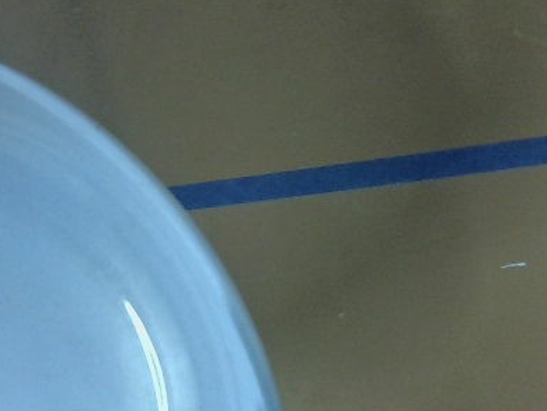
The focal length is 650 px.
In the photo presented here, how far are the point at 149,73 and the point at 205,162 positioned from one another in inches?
1.43

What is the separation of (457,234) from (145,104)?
0.398 feet

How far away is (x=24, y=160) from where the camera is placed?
184 millimetres

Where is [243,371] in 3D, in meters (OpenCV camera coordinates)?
(-0.008, 0.043, 0.167)

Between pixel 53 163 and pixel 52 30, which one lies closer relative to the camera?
pixel 53 163

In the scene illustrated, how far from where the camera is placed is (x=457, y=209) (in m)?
0.24

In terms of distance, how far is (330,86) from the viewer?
22.7cm

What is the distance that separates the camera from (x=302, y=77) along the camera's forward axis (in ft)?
0.74

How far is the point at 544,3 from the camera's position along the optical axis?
8.56 inches

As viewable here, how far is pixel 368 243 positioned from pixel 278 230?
0.03 meters

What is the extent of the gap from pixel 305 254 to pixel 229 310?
80 millimetres

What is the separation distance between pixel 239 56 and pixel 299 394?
0.13 metres

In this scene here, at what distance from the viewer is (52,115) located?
7.17 inches

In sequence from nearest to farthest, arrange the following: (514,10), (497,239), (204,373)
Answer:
1. (204,373)
2. (514,10)
3. (497,239)

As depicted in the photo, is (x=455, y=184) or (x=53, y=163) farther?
(x=455, y=184)

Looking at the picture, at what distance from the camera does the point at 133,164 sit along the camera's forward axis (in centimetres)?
18.3

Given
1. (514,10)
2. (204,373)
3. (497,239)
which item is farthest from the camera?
(497,239)

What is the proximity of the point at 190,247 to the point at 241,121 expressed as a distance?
68 mm

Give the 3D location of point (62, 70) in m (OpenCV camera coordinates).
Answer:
(-0.075, -0.048, 0.229)

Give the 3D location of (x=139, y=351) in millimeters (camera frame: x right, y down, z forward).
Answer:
(-38, 41, 180)

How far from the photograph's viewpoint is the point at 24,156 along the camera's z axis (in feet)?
0.60

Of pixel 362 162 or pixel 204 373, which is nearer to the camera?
pixel 204 373

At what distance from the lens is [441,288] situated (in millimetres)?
244
